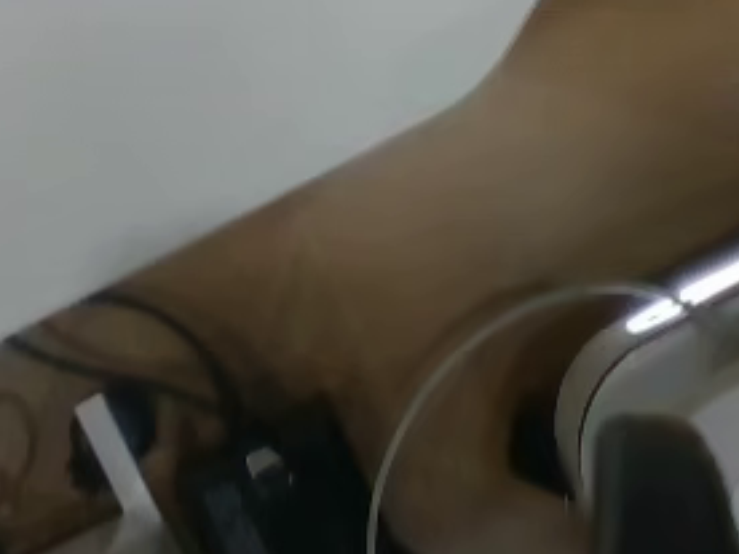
Input: What is the direct line distance between the surface at (x=587, y=231) and the surface at (x=129, y=317)? Answer in a sentence.
Output: Going straight from the surface at (x=587, y=231) to the surface at (x=129, y=317) covers 0.3 m.
Input: Depth estimate for the surface at (x=373, y=488), please. Answer in a sentence.
Output: The estimated depth of the surface at (x=373, y=488) from the camera is 1.2 m.
Input: How much is the distance from the surface at (x=220, y=520) to the surface at (x=408, y=303)? Answer in a sentence.
Output: The direct distance between the surface at (x=220, y=520) and the surface at (x=408, y=303) works out to 0.2 m.
Input: Could you estimate how far the surface at (x=408, y=303) is from the camera? Answer in a sentence.
Output: The picture puts the surface at (x=408, y=303) at a depth of 1.2 m.
Input: Between the surface at (x=373, y=488) and the surface at (x=309, y=365), how far is it? Answer in a sentence.
Output: A straight line from the surface at (x=309, y=365) to the surface at (x=373, y=488) would be 0.1 m long.
Input: What's the distance to the surface at (x=220, y=520) from the camera position? Answer in a sentence.
Output: In this image, the depth of the surface at (x=220, y=520) is roughly 1.2 m.
